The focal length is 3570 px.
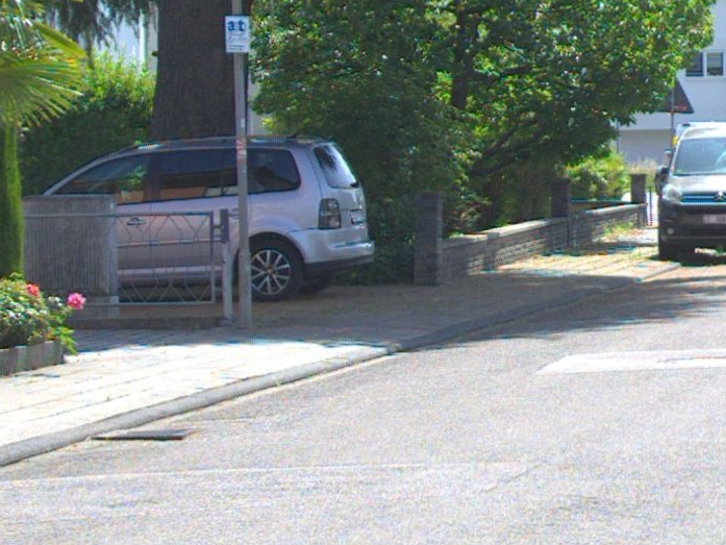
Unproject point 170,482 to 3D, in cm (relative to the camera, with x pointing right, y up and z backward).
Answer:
(-90, -97, -1672)

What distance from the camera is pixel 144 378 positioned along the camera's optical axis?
23803 mm

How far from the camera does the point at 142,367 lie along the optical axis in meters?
24.9

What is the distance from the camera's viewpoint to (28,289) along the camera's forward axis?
24.8 meters

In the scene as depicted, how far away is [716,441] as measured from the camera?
1761 centimetres

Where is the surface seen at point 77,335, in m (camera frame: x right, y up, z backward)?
(-2.01, -0.44, -25.26)

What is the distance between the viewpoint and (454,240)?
3848 cm

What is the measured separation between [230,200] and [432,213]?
19.4ft

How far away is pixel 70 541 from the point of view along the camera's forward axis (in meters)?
14.4

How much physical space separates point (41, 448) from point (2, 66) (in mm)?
4949

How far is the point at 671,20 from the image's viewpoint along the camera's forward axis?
167ft

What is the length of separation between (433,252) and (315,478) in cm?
2257

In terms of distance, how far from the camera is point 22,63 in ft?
77.1

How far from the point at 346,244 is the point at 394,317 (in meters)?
4.11

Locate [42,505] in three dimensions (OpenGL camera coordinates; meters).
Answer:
(-1.43, -1.03, -16.05)

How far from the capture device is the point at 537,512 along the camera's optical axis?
14.5 metres
